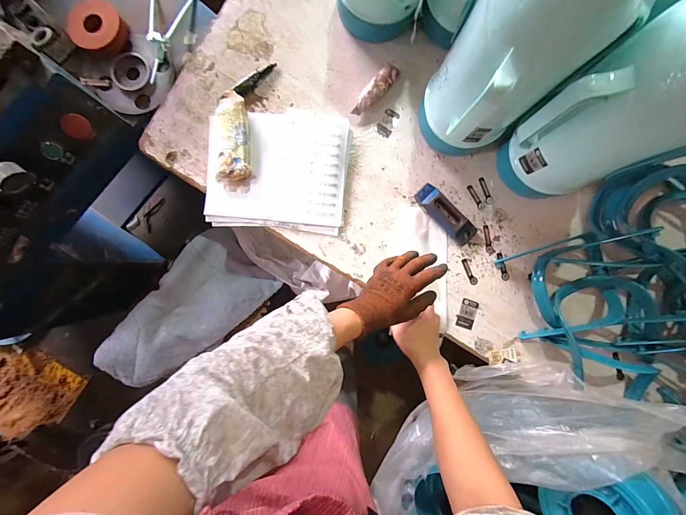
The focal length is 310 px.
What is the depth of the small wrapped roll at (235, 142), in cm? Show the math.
Edges: (231, 90), (234, 183)
True size ≈ 16.9 cm
Size in pixels = √((234 − 231)² + (183 − 90)²) = 93 px
Distance = focal length × true size / size in pixels = 310 × 16.9 / 93 = 56.3 cm
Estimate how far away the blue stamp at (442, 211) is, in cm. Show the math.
Edges: (419, 189), (470, 240)
True size ≈ 13.6 cm
Size in pixels = √((470 − 419)² + (240 − 189)²) = 72 px
Distance = focal length × true size / size in pixels = 310 × 13.6 / 72 = 58.6 cm
